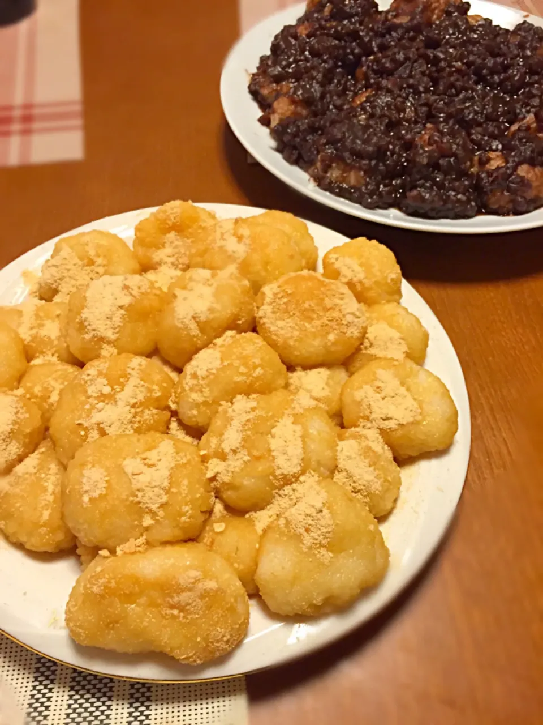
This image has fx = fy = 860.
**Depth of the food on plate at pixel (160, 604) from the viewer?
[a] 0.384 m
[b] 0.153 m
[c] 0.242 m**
a

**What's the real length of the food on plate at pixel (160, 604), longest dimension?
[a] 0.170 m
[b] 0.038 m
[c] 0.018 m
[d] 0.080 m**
d

